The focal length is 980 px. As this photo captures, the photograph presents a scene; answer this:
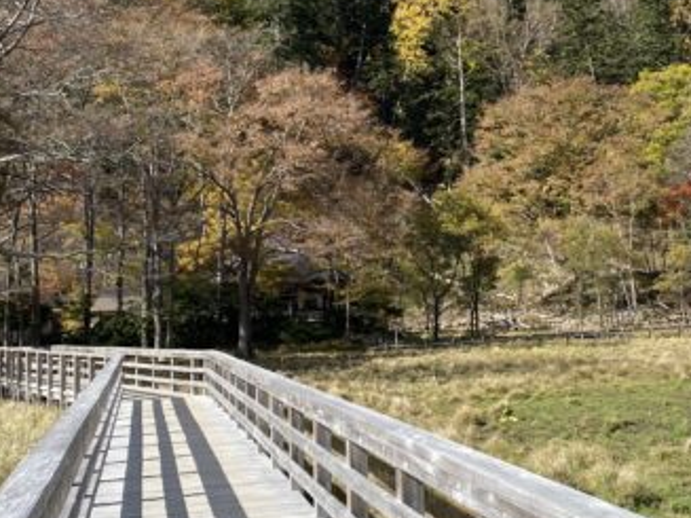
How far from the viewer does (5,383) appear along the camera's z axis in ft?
86.6

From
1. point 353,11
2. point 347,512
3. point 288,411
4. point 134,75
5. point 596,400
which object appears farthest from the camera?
point 353,11

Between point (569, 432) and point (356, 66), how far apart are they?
5520 cm

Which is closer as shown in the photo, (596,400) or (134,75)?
(596,400)

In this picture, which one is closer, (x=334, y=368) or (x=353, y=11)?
(x=334, y=368)

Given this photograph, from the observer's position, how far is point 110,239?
39.0 meters

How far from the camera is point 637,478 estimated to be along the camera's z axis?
1116 centimetres

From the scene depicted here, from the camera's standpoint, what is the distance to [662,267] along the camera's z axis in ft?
158

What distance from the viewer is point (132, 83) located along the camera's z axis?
33.5 meters

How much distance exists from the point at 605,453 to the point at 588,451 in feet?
0.90

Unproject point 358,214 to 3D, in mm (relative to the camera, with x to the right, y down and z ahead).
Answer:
(527, -1740, 38413)

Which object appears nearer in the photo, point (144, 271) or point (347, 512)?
point (347, 512)

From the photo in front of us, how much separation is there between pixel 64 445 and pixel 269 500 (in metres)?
3.49

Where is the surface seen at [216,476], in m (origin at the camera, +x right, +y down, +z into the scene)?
(-1.23, 2.11, 9.91)

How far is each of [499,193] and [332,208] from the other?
19.7 m

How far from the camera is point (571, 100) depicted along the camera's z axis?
5512 centimetres

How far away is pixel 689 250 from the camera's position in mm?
45251

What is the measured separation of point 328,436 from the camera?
7.62 metres

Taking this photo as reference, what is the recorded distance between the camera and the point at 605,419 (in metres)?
17.3

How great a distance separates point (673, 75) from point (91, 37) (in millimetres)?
39008

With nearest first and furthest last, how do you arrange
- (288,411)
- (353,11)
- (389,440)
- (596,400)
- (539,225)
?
(389,440), (288,411), (596,400), (539,225), (353,11)

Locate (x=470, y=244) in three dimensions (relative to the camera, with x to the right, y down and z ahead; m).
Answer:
(5.76, -0.68, 45.01)

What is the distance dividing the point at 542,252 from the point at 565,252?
441 centimetres
